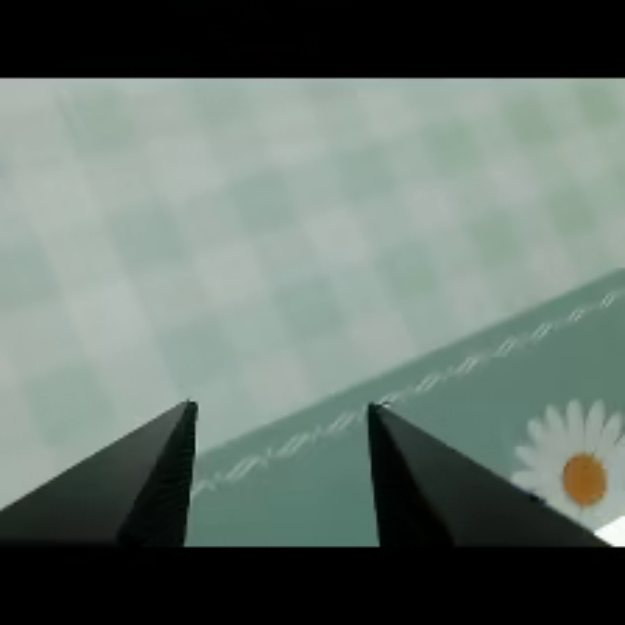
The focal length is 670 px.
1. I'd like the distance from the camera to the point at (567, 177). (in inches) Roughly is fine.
roughly 20 inches
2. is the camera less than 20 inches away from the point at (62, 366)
yes
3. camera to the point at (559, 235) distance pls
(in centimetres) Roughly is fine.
roughly 50 centimetres
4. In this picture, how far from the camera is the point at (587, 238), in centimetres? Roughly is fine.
roughly 51 centimetres
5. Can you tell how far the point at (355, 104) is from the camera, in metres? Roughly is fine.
roughly 0.46 metres
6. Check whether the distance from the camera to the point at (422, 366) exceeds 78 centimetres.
no
